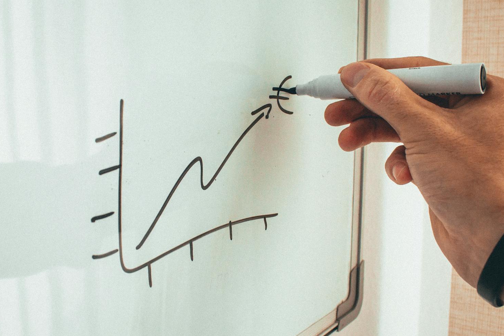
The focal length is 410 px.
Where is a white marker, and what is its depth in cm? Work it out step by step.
Pixel: (411, 79)
Endpoints: (273, 89), (484, 77)
Size in the image = sqrt((484 - 273)^2 + (89 - 77)^2) = 211 px
Real size: about 12.3 cm
Distance = focal length * real size / size in the image = 410 * 12.3 / 211 = 23.9 cm
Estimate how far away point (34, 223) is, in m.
0.169
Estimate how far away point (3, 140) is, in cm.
15.8
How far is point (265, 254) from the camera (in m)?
0.278
